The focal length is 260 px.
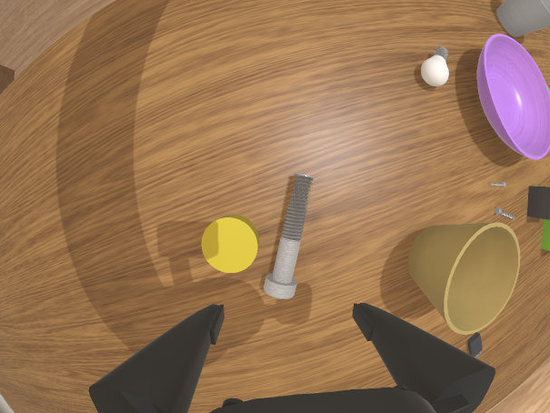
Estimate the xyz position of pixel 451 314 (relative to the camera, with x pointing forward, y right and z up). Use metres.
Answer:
(0.156, 0.140, -0.085)

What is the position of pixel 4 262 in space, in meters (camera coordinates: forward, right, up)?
(0.204, -0.376, -0.078)

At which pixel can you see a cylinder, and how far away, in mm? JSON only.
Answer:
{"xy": [230, 243], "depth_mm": 182}

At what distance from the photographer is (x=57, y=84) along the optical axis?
0.187 m

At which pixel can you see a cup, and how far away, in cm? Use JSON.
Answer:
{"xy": [473, 275], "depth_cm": 17.7}

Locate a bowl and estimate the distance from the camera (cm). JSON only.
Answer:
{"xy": [515, 96], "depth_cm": 18.8}

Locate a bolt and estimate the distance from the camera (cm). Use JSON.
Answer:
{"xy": [289, 242], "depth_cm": 18.3}

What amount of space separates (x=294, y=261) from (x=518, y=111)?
1.037 feet

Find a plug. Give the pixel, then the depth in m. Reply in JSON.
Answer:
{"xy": [475, 345], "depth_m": 0.209}

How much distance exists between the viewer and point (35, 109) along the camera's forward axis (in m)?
0.189

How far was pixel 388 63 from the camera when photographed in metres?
0.191

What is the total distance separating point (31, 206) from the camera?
19.8 centimetres

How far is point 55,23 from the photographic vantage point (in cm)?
91.9

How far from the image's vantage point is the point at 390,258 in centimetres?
20.6

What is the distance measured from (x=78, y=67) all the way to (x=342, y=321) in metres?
0.370

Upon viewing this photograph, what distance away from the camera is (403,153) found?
0.198 m

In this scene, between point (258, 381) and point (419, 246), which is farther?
point (258, 381)

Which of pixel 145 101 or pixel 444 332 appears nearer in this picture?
pixel 145 101

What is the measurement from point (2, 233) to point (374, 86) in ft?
1.554

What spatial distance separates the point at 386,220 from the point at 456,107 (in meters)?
0.139

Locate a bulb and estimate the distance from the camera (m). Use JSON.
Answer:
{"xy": [435, 68], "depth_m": 0.167}

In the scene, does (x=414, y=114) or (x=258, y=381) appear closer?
(x=414, y=114)

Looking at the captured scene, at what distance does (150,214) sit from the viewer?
0.658ft
